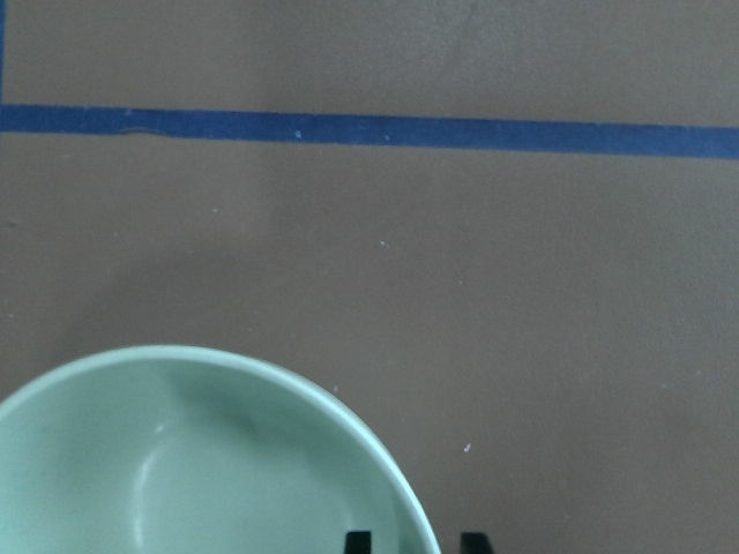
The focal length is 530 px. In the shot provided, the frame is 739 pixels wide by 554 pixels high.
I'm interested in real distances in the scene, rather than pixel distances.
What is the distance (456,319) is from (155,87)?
0.130m

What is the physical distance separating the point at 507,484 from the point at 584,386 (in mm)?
41

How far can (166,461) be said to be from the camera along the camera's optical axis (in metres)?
0.176

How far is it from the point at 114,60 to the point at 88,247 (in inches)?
2.60

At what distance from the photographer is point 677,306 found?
0.563 feet

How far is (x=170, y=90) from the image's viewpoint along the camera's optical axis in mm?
184

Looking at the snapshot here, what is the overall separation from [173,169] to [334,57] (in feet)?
0.219

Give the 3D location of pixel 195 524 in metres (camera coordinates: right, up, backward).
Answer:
(-0.058, -0.082, -0.176)

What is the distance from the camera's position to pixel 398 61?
178 millimetres

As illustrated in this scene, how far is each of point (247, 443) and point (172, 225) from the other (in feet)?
0.257

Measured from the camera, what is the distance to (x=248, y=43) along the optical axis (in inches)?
7.16

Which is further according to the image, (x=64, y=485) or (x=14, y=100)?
(x=14, y=100)

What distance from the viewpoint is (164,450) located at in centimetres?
17.6

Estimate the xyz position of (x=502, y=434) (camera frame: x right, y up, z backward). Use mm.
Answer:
(43, -52, -176)

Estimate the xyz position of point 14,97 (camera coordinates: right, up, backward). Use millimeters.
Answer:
(-127, 63, -189)

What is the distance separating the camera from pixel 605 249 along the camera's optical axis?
17.3cm

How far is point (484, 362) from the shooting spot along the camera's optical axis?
17.6 centimetres

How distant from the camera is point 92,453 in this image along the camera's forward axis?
16.8 cm

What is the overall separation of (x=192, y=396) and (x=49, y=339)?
2.35 inches
